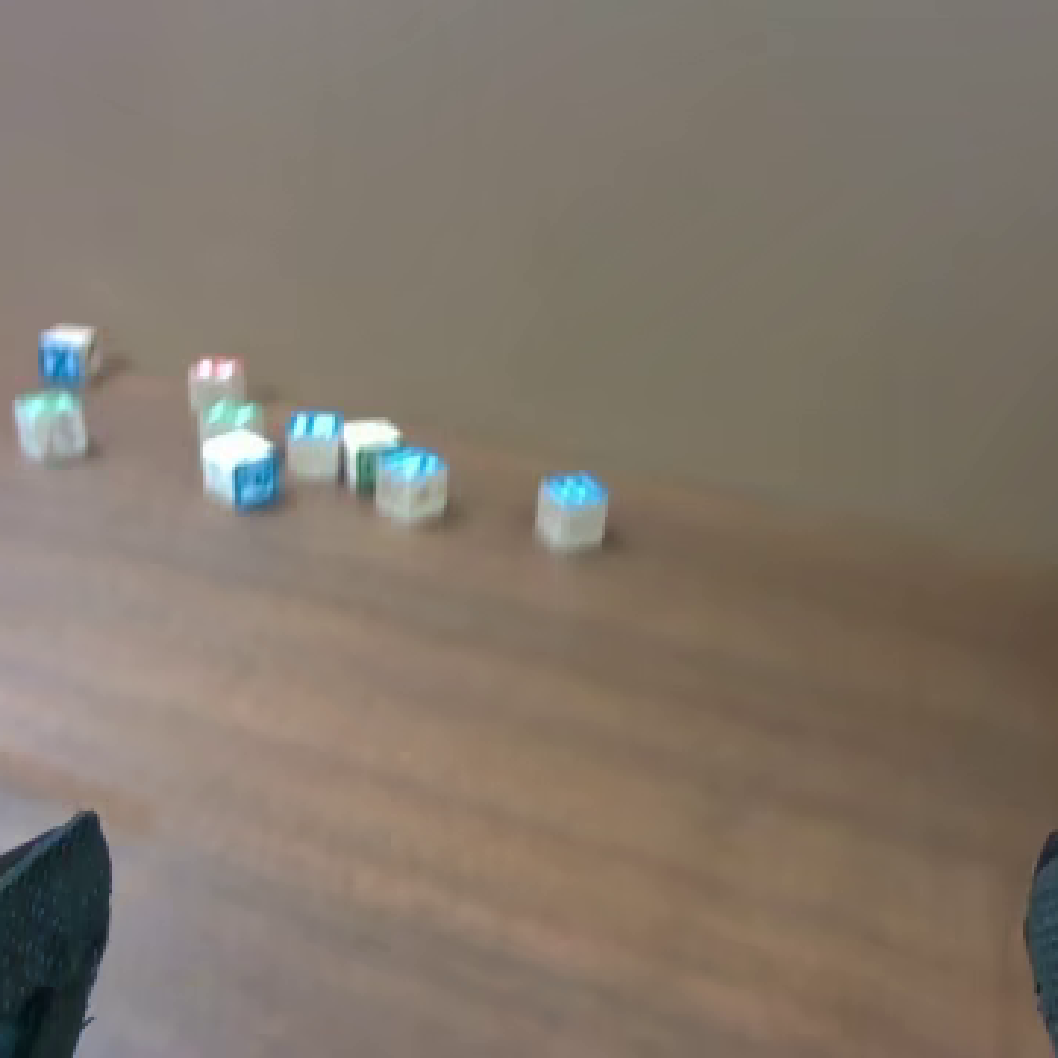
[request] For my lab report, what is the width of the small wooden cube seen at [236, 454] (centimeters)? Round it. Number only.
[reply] 4
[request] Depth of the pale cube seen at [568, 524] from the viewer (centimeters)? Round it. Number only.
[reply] 54
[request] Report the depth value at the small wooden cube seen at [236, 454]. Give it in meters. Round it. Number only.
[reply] 0.54
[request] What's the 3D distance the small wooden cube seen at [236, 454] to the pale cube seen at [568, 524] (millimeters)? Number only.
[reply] 193
